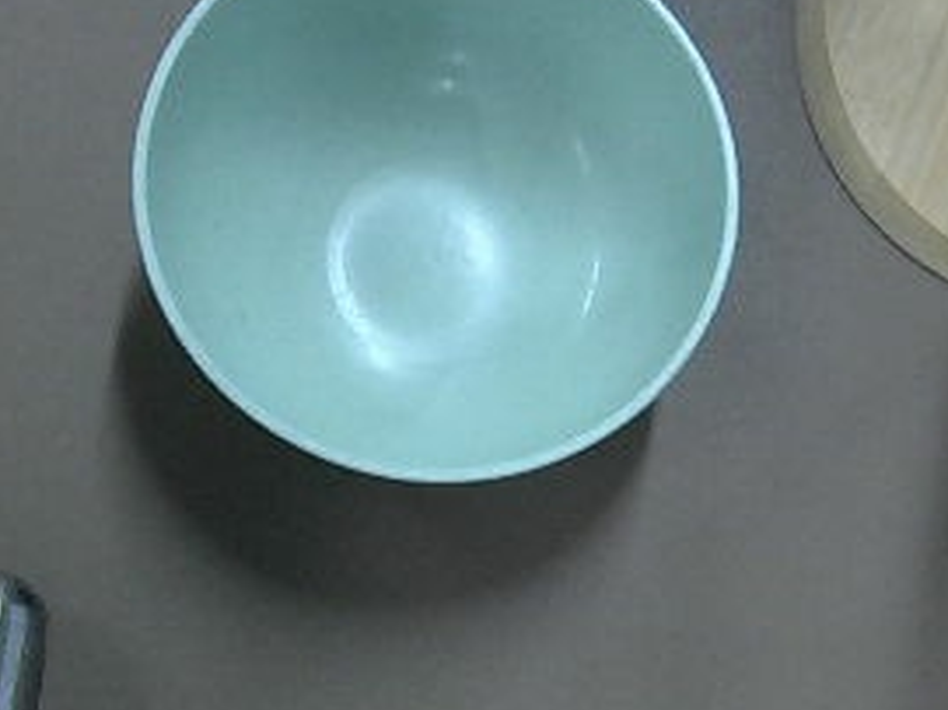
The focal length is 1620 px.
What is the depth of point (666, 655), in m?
0.40
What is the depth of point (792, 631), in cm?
40.7
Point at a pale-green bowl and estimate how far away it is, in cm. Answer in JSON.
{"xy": [439, 166], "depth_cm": 40.3}
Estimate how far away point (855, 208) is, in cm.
42.3
